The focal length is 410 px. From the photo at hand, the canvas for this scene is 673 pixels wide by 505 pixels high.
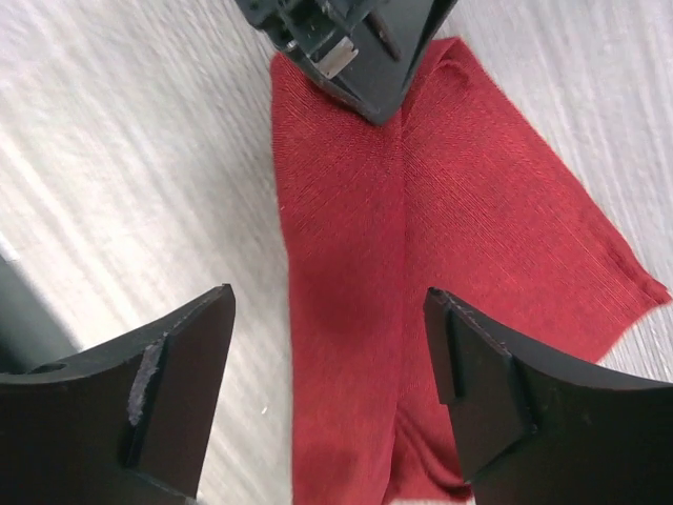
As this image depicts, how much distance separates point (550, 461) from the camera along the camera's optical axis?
68mm

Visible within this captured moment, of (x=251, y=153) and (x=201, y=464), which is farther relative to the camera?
(x=251, y=153)

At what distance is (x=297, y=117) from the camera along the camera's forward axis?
16.8 cm

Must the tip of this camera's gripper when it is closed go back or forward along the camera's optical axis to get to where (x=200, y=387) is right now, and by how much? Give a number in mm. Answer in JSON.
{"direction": "back", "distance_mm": 35}

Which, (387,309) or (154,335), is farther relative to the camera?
(387,309)

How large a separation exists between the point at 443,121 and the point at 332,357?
12.4 cm

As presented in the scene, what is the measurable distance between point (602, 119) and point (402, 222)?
0.123 meters

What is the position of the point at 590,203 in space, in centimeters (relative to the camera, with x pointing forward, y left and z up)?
(22.1, -13.7, 2.6)

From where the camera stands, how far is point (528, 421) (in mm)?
75

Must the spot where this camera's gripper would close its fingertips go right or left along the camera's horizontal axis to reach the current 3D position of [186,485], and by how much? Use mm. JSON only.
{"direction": "left", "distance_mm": 36}

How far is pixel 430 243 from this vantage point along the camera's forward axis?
212 millimetres

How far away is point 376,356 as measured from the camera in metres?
0.187

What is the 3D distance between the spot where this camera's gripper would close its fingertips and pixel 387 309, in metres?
0.043

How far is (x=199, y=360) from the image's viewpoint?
11.3cm

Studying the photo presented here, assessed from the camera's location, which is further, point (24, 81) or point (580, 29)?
point (580, 29)

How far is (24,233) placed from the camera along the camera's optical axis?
0.596 feet

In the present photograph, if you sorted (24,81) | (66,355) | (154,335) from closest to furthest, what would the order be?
1. (154,335)
2. (24,81)
3. (66,355)

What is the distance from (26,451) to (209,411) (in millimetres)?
70

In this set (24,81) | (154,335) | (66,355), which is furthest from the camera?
(66,355)

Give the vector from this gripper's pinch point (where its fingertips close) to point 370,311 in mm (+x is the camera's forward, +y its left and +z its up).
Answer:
(34, -17, -9)

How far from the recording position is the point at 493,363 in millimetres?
92

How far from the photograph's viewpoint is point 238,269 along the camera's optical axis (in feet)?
0.658

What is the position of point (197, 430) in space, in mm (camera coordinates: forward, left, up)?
(112, 39, -49)

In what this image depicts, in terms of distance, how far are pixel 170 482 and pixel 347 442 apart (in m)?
0.116

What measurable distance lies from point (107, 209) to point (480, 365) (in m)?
0.169

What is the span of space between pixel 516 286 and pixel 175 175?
185 mm

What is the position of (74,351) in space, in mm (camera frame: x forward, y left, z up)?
(199, 129, -49)
